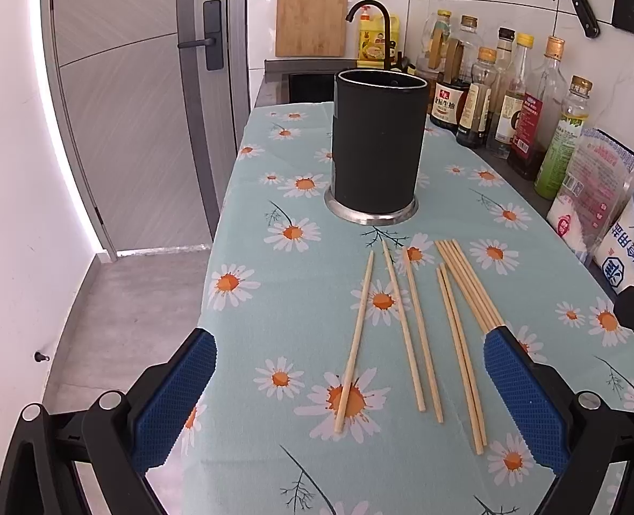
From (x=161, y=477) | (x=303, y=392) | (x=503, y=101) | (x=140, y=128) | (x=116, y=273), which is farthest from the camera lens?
(x=116, y=273)

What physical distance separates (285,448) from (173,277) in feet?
4.993

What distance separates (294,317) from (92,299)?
1.631 metres

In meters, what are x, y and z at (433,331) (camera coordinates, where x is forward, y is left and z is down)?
(0.271, -0.100, 0.066)

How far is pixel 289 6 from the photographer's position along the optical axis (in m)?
0.922

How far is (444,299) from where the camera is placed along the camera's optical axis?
0.971 ft

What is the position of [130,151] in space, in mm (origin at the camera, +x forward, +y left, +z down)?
(1263, 846, -451)

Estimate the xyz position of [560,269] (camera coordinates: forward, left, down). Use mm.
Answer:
(319, -287, 18)

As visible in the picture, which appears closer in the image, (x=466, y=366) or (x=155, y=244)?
(x=466, y=366)

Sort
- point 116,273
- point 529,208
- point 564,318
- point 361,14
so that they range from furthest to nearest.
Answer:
point 116,273 → point 361,14 → point 529,208 → point 564,318

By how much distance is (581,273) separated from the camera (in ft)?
1.005

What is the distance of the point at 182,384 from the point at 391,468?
0.552ft

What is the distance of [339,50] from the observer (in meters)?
1.056

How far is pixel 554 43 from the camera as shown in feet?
1.113

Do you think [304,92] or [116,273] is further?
[116,273]

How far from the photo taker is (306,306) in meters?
0.298

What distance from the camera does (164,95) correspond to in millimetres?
1130

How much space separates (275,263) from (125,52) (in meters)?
1.258

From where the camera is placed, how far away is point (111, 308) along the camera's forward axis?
4.583 ft

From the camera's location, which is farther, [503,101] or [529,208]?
[503,101]

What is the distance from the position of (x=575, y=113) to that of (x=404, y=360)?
430 mm

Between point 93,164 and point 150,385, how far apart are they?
1622mm

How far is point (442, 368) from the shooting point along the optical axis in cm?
24.4
